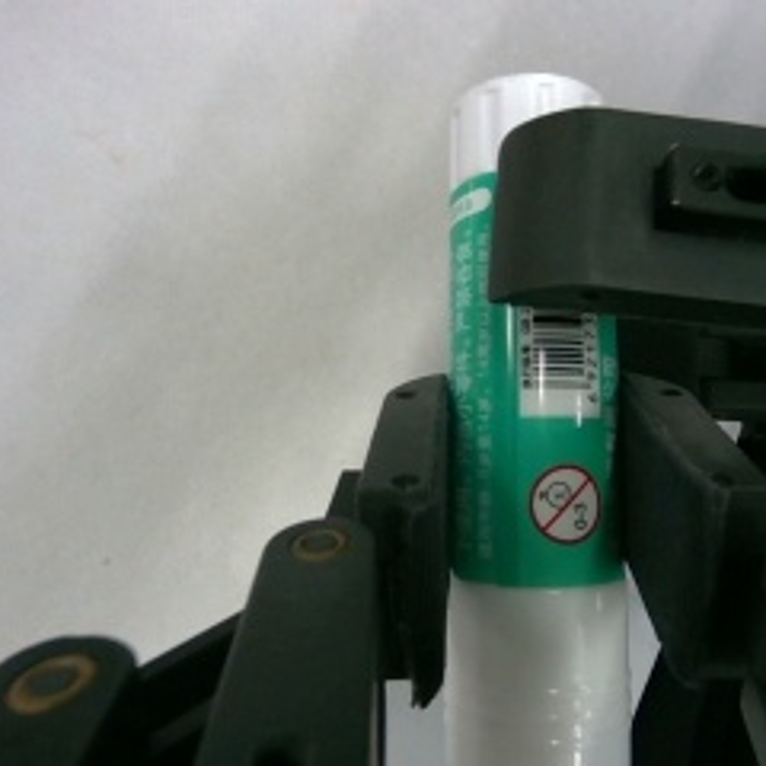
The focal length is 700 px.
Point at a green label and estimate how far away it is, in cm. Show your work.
Location: (534, 355)
Opposite edges: (451, 381), (614, 378)
Size in pixels = sqrt((614 - 451)^2 + (381 - 378)^2) = 163 px
Physical size ≈ 2.1 cm
Distance = focal length * physical size / size in pixels = 700 * 2.1 / 163 = 9.0 cm
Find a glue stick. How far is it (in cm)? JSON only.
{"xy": [537, 678], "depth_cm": 7.5}
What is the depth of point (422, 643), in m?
0.070
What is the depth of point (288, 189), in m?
0.172
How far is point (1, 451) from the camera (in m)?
0.146
